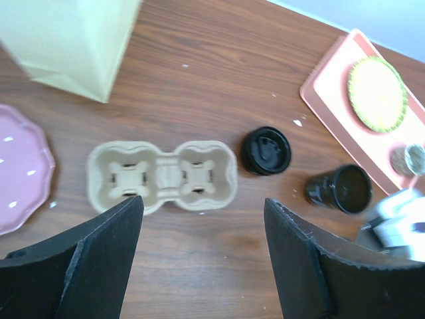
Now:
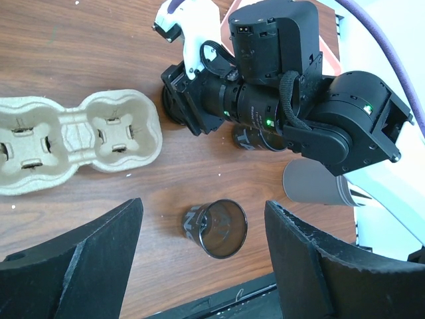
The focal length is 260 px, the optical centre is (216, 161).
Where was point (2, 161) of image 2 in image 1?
[110, 188]
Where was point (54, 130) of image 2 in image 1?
[150, 168]
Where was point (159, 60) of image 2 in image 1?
[244, 114]
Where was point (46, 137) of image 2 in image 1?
[144, 173]
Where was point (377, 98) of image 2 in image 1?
moved
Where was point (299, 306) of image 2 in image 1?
on the gripper
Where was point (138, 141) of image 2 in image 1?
[215, 185]
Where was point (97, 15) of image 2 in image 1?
[198, 75]
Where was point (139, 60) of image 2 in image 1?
[226, 113]
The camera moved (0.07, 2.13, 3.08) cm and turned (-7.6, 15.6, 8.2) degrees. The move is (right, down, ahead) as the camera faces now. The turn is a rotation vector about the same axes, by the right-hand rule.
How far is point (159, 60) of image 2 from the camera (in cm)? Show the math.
In image 1: (244, 114)
Lens distortion: small
Corrected for the turn = (244, 114) rotated by (7.6, -15.6, -8.2) degrees = (163, 78)
Disparity in y = 78 − 60 = 18 px
Pixels from centre = 78 − 161 = -83 px
Depth = (focal length × move down − pixels from centre × move ahead) ÷ disparity = (260 × 2.13 − (-83) × 3.08) ÷ 18 = (553.8 − (-255.64)) ÷ 18 = 809.44 ÷ 18 = 45.0 cm
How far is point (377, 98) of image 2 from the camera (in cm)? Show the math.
In image 1: it moved, so can't triangulate
Depth ≈ 21.5 cm
